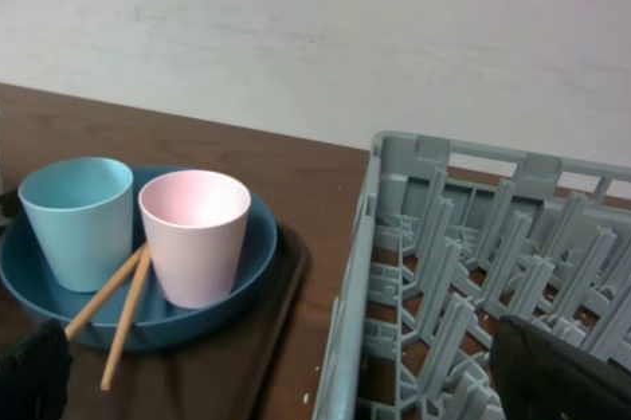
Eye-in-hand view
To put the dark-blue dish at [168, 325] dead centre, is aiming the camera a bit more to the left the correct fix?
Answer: yes
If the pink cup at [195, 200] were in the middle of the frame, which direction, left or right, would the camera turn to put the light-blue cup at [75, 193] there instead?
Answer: left
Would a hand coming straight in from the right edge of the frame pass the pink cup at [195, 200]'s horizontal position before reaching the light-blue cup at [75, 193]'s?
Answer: yes
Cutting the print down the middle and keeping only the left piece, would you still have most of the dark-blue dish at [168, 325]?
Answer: yes
